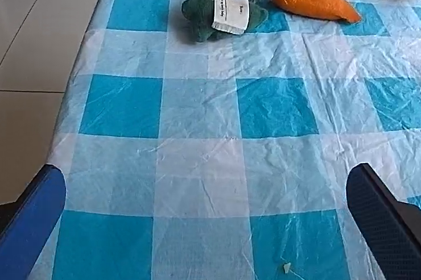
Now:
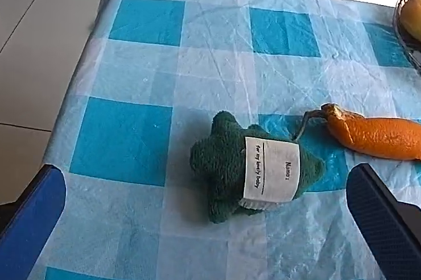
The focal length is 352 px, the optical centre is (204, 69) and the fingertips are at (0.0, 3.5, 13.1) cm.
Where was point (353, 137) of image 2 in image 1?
[287, 1]
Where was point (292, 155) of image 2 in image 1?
[244, 3]
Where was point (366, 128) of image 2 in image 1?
out of view
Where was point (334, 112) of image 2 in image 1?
out of view
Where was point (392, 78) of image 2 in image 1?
out of view
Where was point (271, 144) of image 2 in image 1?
out of view
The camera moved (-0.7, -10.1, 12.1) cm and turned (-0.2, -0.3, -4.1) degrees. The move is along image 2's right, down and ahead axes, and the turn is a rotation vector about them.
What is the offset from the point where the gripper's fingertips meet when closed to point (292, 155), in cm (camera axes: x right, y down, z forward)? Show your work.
Match in image 1: (244, 3)
Lens distortion: small
Without the rotation = (244, 3) rotated by (0.2, 0.3, 4.1) degrees = (251, 5)
Disparity in y = 5 − 155 = -150 px
Pixels from centre = 5 − 69 = -64 px
Depth = (focal length × move down − pixels from centre × move ahead) / disparity = (352 × (-10.1) − (-64) × 12.1) / (-150) = (-3555.2 − (-774.4)) / (-150) = -2780.8 / (-150) = 18.5 cm
Right of the camera ≈ 4.9 cm
Down from the camera ≈ 4.7 cm
From the fingertips = (right, down, depth) − fingertips = (4.9, 4.7, 18.5) − (0.0, 3.5, 13.1) = (4.9, 1.2, 5.4) cm
Between the fingers? no
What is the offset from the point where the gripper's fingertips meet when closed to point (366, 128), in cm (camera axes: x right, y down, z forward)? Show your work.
Match in image 1: out of view, so can't triangulate
Depth by eye ≈ 19.7 cm
Right of the camera ≈ 10.0 cm
Down from the camera ≈ 3.6 cm
From the fingertips = (right, down, depth) − fingertips = (10.0, 3.6, 19.7) − (0.0, 3.5, 13.1) = (10.0, 0.1, 6.6) cm
Between the fingers? no
